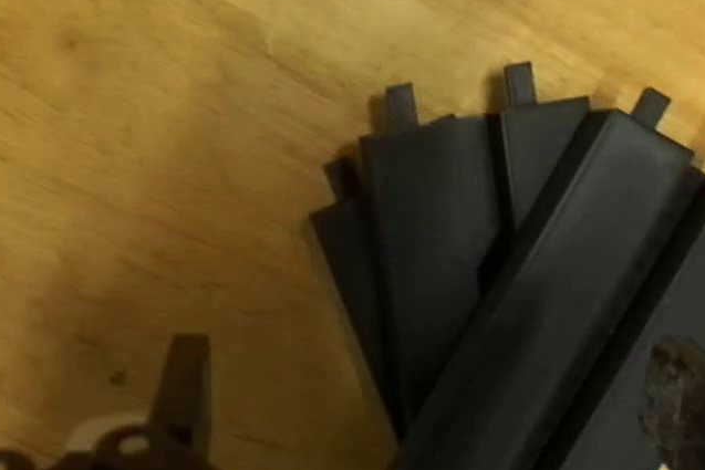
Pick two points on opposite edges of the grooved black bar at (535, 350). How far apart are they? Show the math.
Actual size ≈ 3.5 cm
Edge pixels: (475, 316), (582, 377)
Apparent size = √((582 − 475)² + (377 − 316)²) = 123 px
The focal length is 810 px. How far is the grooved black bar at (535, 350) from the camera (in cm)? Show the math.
Depth = focal length × actual size ÷ apparent size = 810 × 3.5 ÷ 123 = 23.0 cm
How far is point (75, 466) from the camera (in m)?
0.117
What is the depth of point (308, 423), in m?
0.264
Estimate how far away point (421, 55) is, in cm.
25.1
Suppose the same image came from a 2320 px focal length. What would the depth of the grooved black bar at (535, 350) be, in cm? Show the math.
Depth = focal length × actual size ÷ apparent size = 2320 × 3.5 ÷ 123 = 66.0 cm
